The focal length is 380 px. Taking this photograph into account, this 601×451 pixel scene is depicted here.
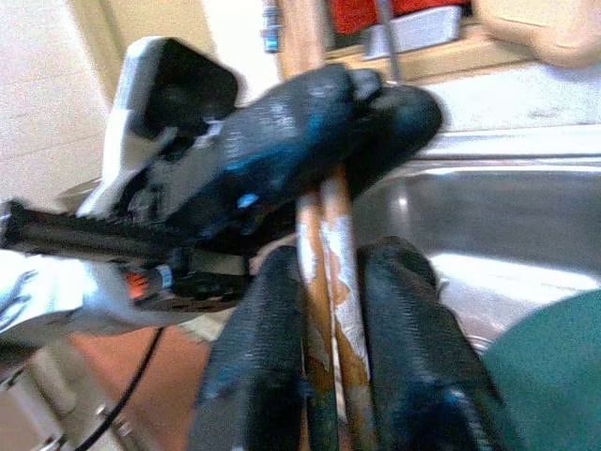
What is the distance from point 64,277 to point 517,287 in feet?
1.630

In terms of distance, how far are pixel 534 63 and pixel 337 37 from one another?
0.379 m

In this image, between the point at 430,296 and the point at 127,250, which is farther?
the point at 127,250

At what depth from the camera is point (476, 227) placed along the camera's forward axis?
20.33 inches

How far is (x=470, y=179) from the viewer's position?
0.498 metres

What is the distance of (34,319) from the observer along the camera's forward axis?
0.173 meters

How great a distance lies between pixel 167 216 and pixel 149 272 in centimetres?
2.1

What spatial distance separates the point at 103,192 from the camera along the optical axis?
0.146m

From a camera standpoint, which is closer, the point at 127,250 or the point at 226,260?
the point at 127,250

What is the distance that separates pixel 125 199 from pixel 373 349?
0.110 metres

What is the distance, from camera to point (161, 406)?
0.241 meters

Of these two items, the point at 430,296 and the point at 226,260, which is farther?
the point at 226,260

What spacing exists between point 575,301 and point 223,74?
0.209m

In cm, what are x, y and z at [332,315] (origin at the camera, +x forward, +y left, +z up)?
(8.0, -0.7, -2.0)

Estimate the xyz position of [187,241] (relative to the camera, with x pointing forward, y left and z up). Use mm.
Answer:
(113, 33, -7)

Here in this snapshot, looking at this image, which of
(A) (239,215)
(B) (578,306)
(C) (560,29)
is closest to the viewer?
(A) (239,215)

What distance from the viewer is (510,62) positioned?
499 mm

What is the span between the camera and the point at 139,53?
0.152 m

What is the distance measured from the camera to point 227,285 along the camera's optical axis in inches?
4.88

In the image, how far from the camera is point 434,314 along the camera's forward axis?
0.068 m

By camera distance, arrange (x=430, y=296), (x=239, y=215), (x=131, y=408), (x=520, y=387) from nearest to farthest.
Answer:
1. (x=430, y=296)
2. (x=239, y=215)
3. (x=520, y=387)
4. (x=131, y=408)

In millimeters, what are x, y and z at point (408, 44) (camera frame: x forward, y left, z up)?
(607, -176, 283)

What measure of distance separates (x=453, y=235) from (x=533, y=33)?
269mm
